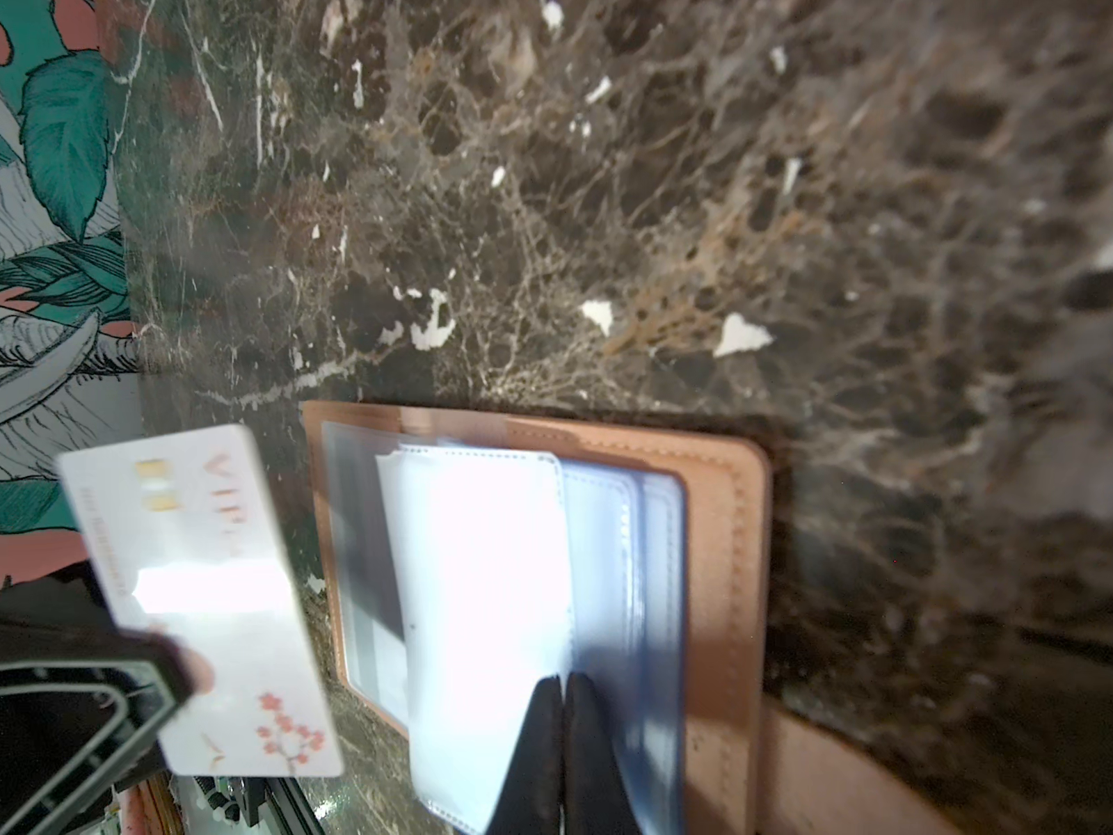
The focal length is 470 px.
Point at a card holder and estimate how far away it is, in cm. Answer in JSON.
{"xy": [728, 564], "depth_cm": 7.2}
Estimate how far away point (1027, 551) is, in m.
0.05
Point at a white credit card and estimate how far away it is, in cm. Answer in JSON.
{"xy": [206, 578], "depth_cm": 11.2}
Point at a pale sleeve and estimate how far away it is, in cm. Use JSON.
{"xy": [488, 564], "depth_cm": 10.6}
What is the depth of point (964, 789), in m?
0.06
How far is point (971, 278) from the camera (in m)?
0.06
